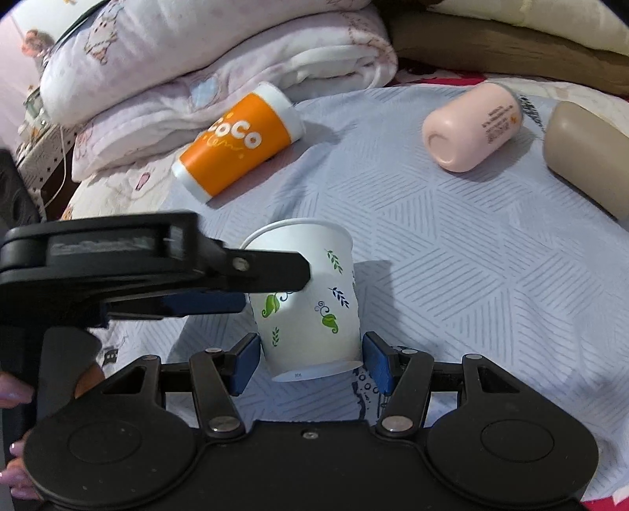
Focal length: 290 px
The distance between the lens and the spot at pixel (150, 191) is 16 in.
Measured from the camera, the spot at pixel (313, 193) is 10 in away.
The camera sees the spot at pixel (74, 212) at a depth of 18 in.
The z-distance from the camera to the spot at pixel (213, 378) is 3 in.
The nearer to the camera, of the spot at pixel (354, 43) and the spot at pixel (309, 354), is the spot at pixel (309, 354).
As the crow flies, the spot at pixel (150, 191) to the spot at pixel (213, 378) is 17 in.
